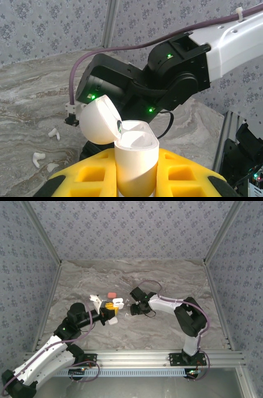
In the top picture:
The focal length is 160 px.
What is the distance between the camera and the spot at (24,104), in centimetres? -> ~43.2 cm
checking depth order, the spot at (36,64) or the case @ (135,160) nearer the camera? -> The case @ (135,160)
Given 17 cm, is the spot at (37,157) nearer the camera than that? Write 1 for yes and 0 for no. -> 0
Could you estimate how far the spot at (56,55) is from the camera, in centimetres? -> ~68.2 cm
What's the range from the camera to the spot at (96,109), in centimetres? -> ~6.8 cm
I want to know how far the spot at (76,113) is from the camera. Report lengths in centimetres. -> ~27.0 cm
